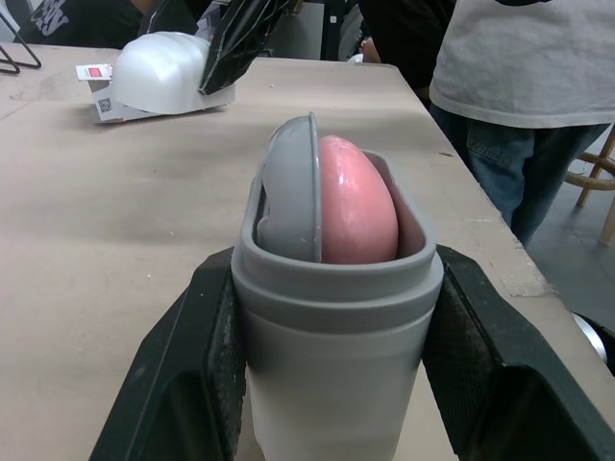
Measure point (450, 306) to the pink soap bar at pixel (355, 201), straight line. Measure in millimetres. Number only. 27
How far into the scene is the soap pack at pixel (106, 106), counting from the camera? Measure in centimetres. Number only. 30
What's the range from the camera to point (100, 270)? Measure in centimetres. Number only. 18
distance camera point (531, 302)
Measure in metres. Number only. 0.19
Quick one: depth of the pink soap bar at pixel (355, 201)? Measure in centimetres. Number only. 7
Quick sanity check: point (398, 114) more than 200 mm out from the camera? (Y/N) Y.
